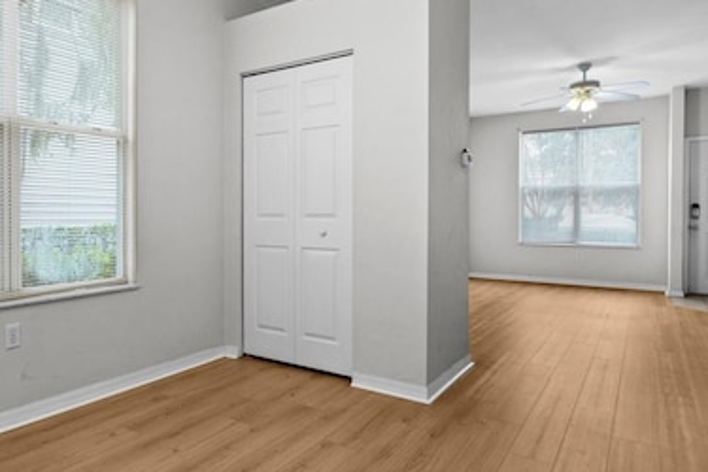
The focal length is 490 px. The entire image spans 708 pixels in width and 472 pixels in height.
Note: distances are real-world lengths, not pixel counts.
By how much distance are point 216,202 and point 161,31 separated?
52.6 inches

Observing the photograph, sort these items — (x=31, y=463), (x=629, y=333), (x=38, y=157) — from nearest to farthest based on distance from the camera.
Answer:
(x=31, y=463)
(x=38, y=157)
(x=629, y=333)

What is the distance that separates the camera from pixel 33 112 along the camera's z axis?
8.14 ft

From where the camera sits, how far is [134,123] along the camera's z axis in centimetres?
305

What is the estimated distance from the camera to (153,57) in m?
3.17

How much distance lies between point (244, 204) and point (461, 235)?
166cm

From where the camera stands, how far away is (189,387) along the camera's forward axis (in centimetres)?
314

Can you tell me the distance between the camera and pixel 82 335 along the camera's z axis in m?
2.74

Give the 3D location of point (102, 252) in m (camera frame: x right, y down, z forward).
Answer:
(-1.64, 0.10, 2.96)

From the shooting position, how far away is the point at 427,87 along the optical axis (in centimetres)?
304

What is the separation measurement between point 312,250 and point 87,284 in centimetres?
156

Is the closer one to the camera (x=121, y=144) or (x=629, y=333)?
(x=121, y=144)

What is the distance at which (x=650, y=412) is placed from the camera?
3.21 m

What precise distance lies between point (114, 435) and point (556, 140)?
8119 mm

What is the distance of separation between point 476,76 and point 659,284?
4252 mm

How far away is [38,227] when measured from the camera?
256cm

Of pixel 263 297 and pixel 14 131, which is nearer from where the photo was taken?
pixel 14 131

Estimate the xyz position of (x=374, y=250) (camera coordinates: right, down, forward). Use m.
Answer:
(0.11, 0.09, 3.28)

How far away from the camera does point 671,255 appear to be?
7776mm

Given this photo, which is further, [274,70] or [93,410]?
[274,70]

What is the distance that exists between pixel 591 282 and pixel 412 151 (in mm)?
6407

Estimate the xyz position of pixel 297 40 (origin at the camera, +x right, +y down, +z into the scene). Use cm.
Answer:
(-43, -143, 349)

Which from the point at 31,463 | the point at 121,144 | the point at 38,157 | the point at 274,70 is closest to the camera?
the point at 31,463
